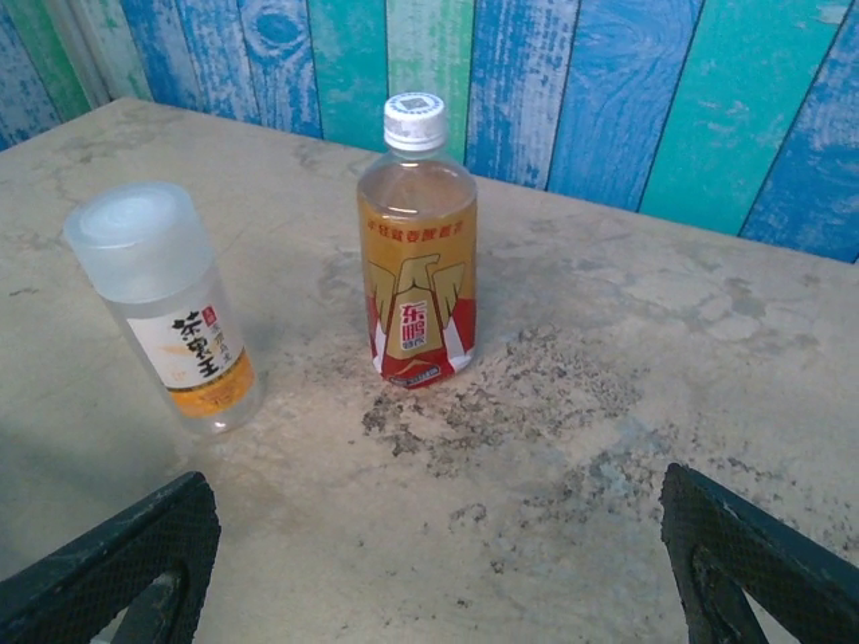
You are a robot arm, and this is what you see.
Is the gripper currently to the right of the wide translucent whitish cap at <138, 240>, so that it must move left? yes
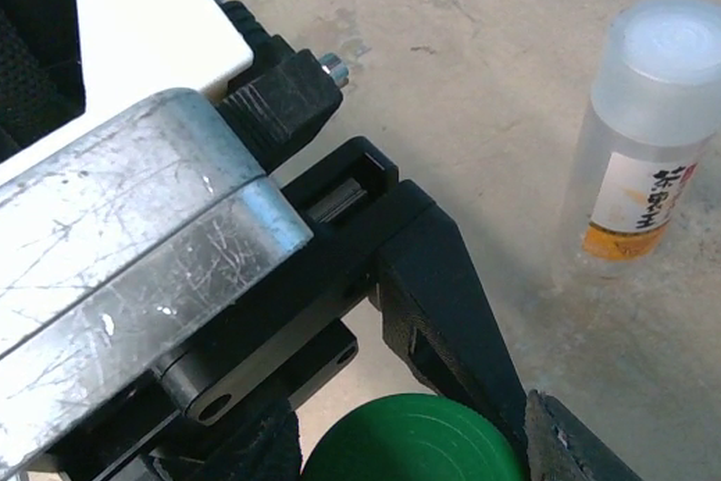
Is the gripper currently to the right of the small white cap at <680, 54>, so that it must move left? no
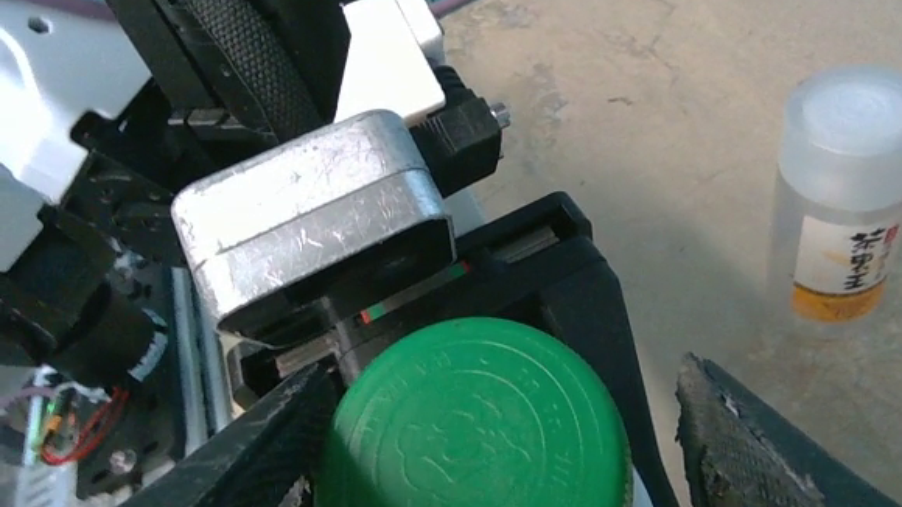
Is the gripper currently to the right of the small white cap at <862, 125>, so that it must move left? no
